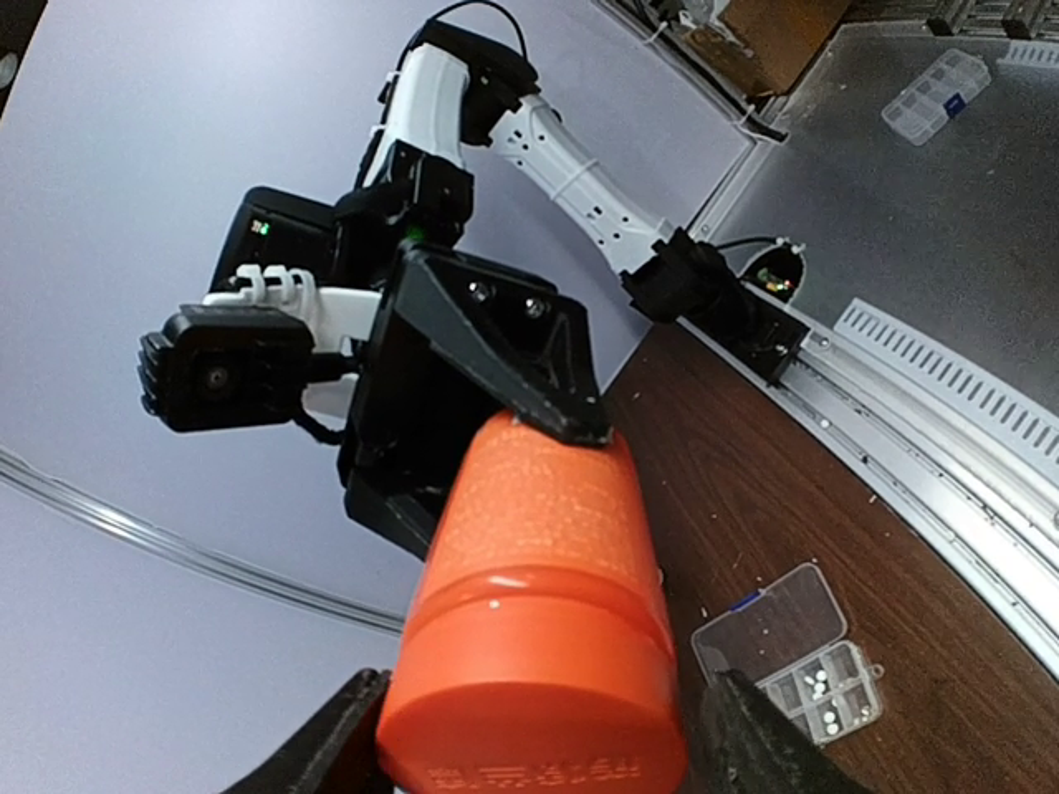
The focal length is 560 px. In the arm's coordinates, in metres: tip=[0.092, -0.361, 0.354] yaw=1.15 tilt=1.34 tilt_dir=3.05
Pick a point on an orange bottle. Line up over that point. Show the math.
Orange bottle: at (535, 685)
Where the gripper would land: (987, 716)
Error right in the image ≈ 0.024 m (as if seen from straight overhead; perspective puts the point's pixel left of the landing spot)
Error up in the image ≈ -0.005 m (as if seen from straight overhead; perspective puts the point's pixel above the landing spot)
Image right, in the arm's axes = (cos(yaw), sin(yaw)) = (cos(1.15), sin(1.15)) = (0.408, 0.913)
Image up, in the arm's axes = (-sin(yaw), cos(yaw)) = (-0.913, 0.408)
Move = error right * image right + error up * image up = 0.024 * (0.408, 0.913) + (-0.005) * (-0.913, 0.408) = (0.014, 0.020) m
Goal = tip + move = (0.092, -0.361) + (0.014, 0.020) = (0.106, -0.341) m
Length of the move = sqrt(0.014^2 + 0.020^2) = 0.024 m
Lined up before the move (within 0.02 m)? 0.024 >= 0.02, so no
